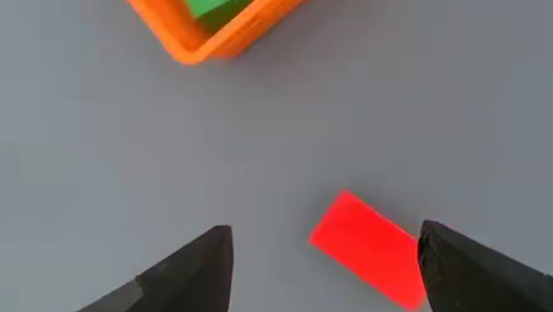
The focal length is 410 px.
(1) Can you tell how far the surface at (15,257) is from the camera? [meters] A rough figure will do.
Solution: 0.25 m or so.
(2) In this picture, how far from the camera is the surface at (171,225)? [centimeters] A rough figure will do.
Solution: Maybe 23 cm.
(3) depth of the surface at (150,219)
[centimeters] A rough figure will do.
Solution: Maybe 23 cm.
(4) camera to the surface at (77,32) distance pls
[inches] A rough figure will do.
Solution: It's 10 in away.
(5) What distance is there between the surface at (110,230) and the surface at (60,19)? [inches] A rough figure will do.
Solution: ~5 in
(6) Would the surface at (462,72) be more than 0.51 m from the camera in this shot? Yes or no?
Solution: No
